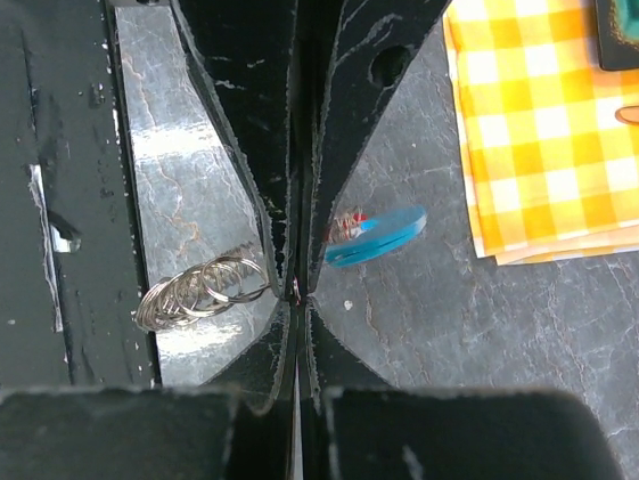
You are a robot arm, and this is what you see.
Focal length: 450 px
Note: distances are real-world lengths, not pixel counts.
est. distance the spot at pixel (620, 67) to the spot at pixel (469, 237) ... 17.0 cm.
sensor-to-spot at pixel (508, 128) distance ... 35.6 cm.
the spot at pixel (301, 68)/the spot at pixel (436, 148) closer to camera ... The spot at pixel (301, 68).
